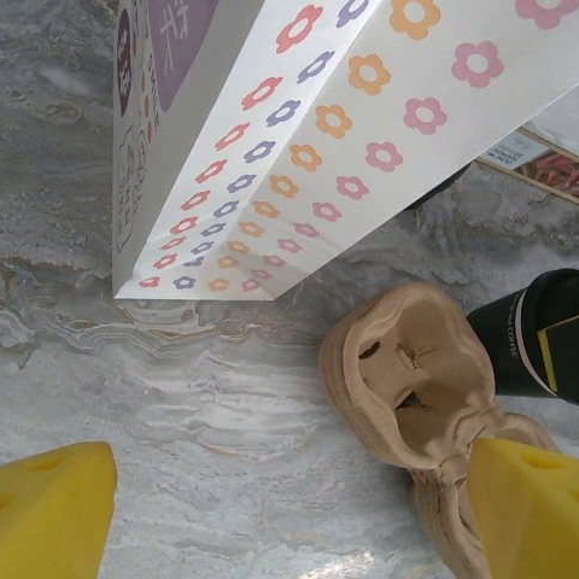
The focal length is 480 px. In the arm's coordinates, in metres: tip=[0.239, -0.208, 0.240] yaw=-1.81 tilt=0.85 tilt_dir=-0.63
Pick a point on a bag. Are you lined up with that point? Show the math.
Bag: at (300, 133)
Going straight down, the gripper lands at: (145, 453)
Error right in the picture ≈ 0.026 m
Error up in the picture ≈ 0.118 m
Picture right, in the arm's axes = (cos(yaw), sin(yaw)) = (cos(-1.81), sin(-1.81)) = (-0.237, -0.972)
Picture up, in the arm's axes = (-sin(yaw), cos(yaw)) = (0.972, -0.237)
Move = error right × picture right + error up × picture up = 0.026 × (-0.237, -0.972) + 0.118 × (0.972, -0.237) = (0.109, -0.053) m
Goal = tip + move = (0.239, -0.208) + (0.109, -0.053) = (0.348, -0.261) m
Distance to move = √(0.109² + (-0.053)²) = 0.121 m
Lined up (within 0.02 m)? 0.121 ≥ 0.02, so no
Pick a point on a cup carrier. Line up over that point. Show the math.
Cup carrier: at (422, 374)
Going straight down, the gripper lands at: (145, 453)
Error right in the picture ≈ 0.188 m
Error up in the picture ≈ 0.055 m
Picture right, in the arm's axes = (cos(yaw), sin(yaw)) = (cos(-1.81), sin(-1.81)) = (-0.237, -0.972)
Picture up, in the arm's axes = (-sin(yaw), cos(yaw)) = (0.972, -0.237)
Move = error right × picture right + error up × picture up = 0.188 × (-0.237, -0.972) + 0.055 × (0.972, -0.237) = (0.009, -0.196) m
Goal = tip + move = (0.239, -0.208) + (0.009, -0.196) = (0.248, -0.404) m
Distance to move = √(0.009² + (-0.196)²) = 0.196 m
Lined up to begin with (within 0.02 m)? 0.196 ≥ 0.02, so no
